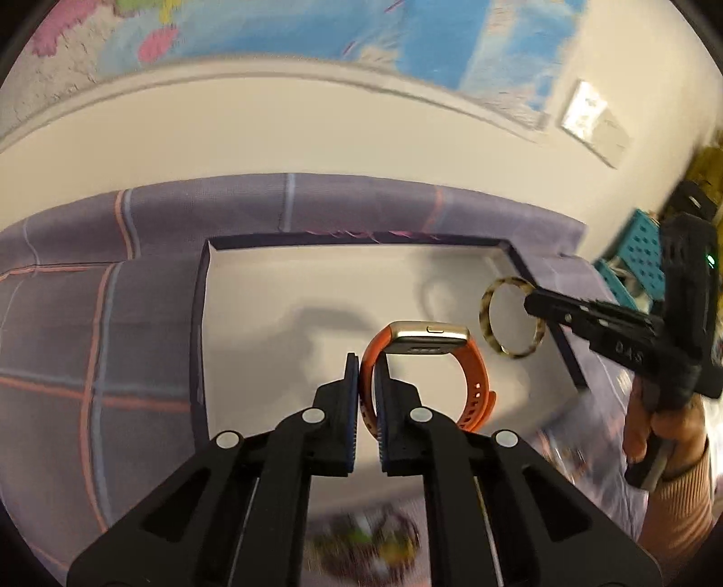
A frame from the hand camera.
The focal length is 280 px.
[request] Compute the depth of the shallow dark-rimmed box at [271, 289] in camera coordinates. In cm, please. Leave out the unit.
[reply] 19.8
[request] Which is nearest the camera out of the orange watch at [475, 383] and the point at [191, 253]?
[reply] orange watch at [475, 383]
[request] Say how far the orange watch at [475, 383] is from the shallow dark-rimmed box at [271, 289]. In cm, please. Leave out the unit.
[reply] 15.1
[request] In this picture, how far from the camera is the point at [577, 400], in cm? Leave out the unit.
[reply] 17.5
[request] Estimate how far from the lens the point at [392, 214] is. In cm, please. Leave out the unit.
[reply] 28.3
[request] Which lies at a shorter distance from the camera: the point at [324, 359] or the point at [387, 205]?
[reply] point at [324, 359]
